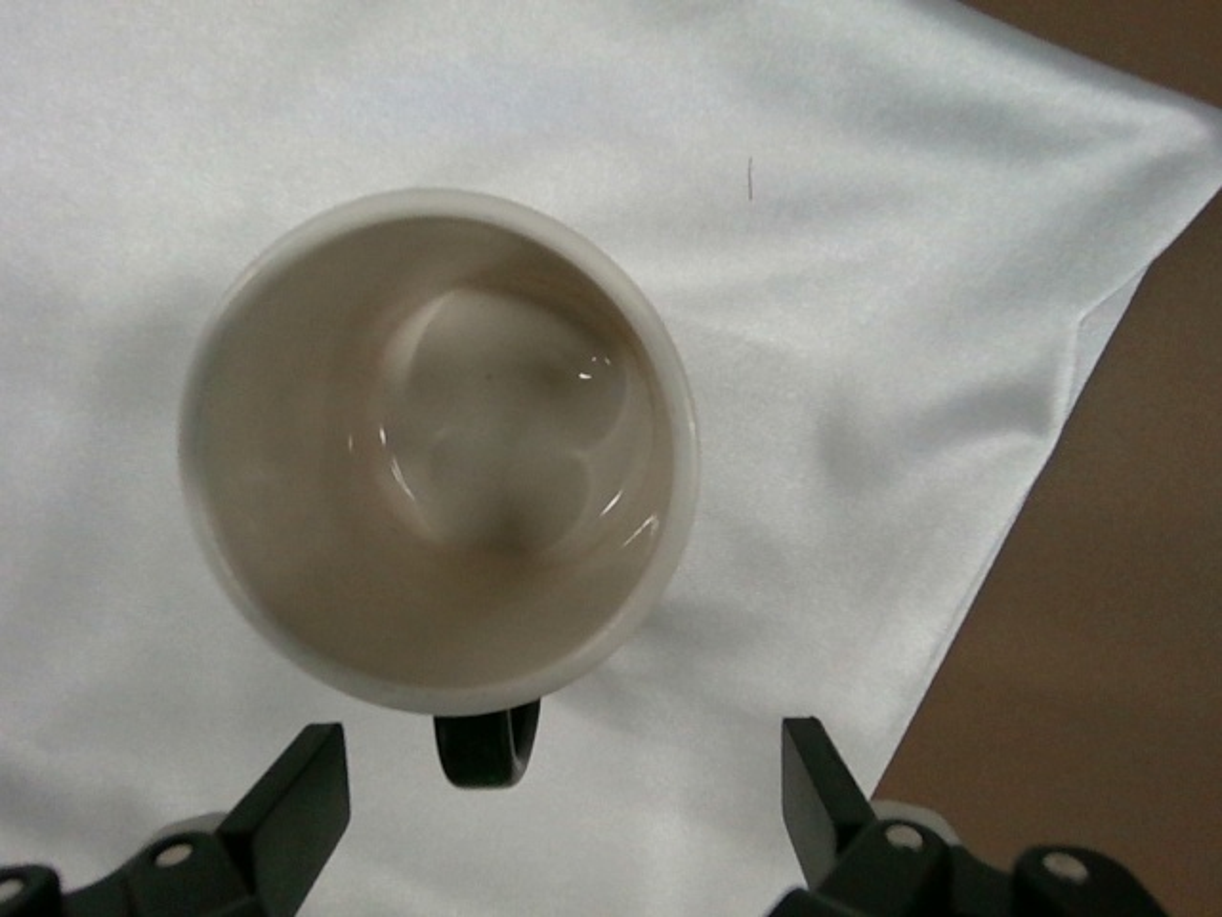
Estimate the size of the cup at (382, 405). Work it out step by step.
Real size ≈ 12.9 cm
Opposite edges: (233, 288), (646, 613)
Size in the image = √((646 - 233)² + (613 - 288)²) = 526 px
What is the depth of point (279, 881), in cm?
11.8
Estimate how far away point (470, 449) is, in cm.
21.3
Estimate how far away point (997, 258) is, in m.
0.20
